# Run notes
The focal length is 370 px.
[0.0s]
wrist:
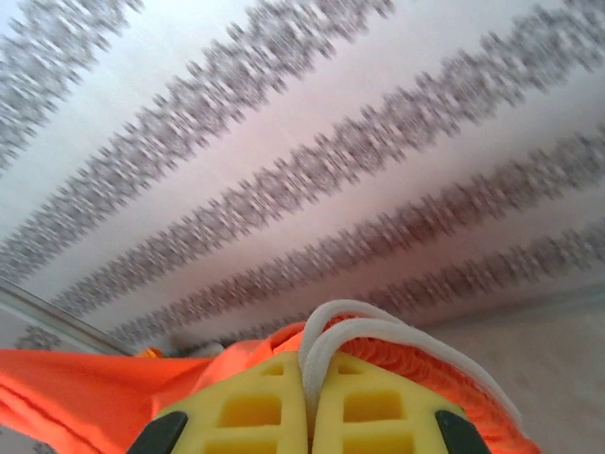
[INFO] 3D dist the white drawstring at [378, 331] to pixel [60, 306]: 35 inches.
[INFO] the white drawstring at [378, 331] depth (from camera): 4 inches.
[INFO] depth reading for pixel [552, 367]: 18 inches.
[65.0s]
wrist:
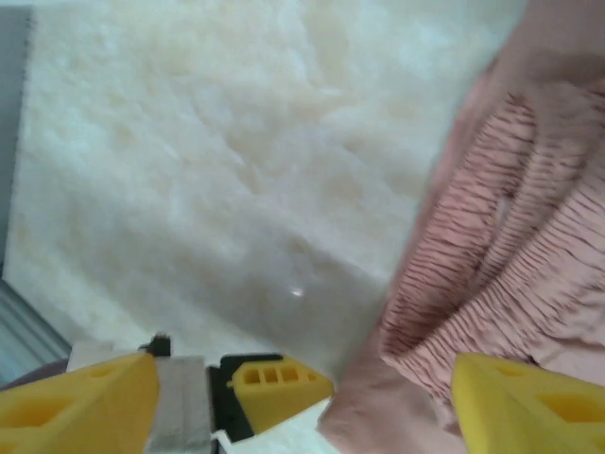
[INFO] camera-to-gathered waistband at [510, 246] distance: 7 inches.
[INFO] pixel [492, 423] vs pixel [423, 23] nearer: Pixel [492, 423].
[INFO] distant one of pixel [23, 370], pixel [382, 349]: Pixel [23, 370].
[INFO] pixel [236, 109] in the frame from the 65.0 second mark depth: 11 inches.
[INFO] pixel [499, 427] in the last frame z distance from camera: 3 inches.
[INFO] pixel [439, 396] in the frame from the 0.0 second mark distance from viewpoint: 3 inches.
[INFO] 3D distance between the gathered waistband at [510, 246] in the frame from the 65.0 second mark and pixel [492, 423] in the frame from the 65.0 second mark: 5 inches.
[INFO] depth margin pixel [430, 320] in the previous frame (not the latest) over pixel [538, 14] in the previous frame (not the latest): 12 inches.
